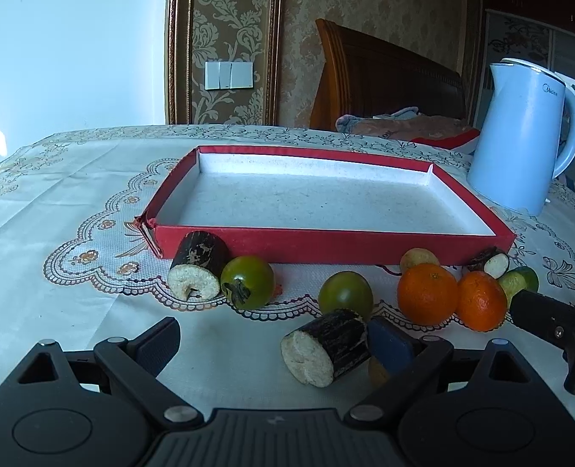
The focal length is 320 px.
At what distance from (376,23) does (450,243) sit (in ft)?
5.066

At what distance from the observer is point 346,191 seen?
0.354m

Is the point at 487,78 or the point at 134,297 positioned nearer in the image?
the point at 134,297

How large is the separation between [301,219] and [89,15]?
0.828m

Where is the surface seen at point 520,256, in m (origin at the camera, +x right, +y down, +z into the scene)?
(0.254, 0.023, 0.276)

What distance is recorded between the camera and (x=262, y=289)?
0.182 metres

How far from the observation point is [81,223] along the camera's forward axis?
25.8cm

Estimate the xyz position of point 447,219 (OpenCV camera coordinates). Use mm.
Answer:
(178, -16, 322)

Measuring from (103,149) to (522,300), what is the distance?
1.883 ft

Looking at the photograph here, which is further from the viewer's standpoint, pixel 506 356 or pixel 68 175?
pixel 68 175

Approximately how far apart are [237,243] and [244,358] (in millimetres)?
81

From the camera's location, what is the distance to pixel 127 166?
1.285 ft

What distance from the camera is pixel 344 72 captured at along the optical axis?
1.126 m

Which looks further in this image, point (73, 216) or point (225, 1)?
point (225, 1)

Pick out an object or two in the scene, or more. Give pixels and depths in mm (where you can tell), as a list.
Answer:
- light blue electric kettle (526,141): 351 mm
- patterned lace cloth (67,200)
- small brown fruit (418,257): 214 mm
- wooden headboard (384,86): 1344 mm
- empty red tray (320,245): 220 mm

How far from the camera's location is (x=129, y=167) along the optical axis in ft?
1.273

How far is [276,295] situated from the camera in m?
0.204

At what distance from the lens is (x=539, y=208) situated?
38.7 cm
